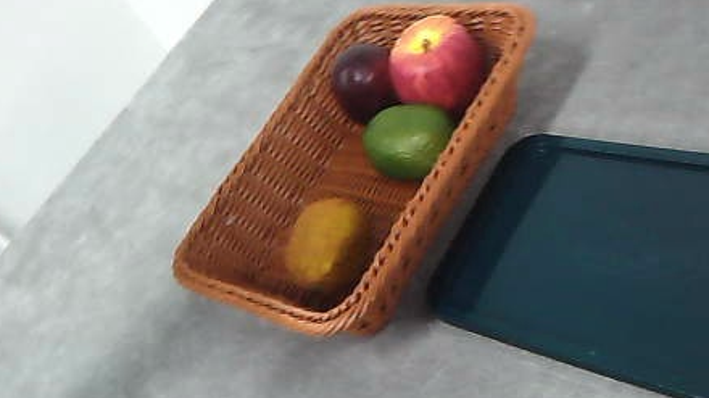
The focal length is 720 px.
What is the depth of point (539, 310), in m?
0.458
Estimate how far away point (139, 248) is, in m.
0.687
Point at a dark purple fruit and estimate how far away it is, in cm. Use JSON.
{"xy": [363, 86], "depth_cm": 56.8}
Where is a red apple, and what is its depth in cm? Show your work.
Position in the image: (437, 63)
Edges: (428, 101), (449, 19)
Span in the image = √((449 − 428)² + (101 − 19)²) = 85 px
Real span ≈ 6.2 cm
Depth = focal length × real span / span in the image = 720 × 6.2 / 85 = 52.5 cm
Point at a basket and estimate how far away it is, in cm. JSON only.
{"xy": [305, 158], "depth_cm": 60.5}
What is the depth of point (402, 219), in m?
0.469
